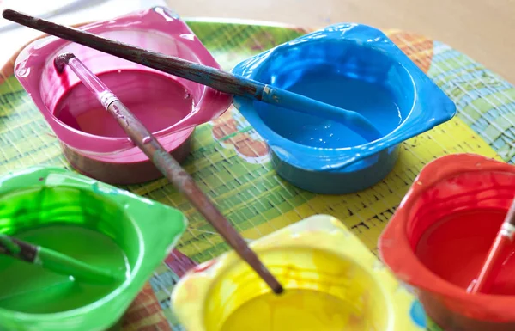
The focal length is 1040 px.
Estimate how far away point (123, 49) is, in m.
0.410
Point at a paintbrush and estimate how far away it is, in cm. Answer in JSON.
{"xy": [166, 164], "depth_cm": 37.3}
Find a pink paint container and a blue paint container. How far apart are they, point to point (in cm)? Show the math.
Pink paint container: at (130, 86), depth ≈ 45.7 cm
Blue paint container: at (349, 88), depth ≈ 45.6 cm
Gap in the image plane ≈ 9.7 cm
Depth gap = 45.7 - 45.6 = 0.1 cm
Straight-line distance = √(gap in the image plane² + depth gap²) = √(9.7² + 0.1²) = 9.7 cm
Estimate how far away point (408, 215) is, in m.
0.369
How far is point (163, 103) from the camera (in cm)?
45.0
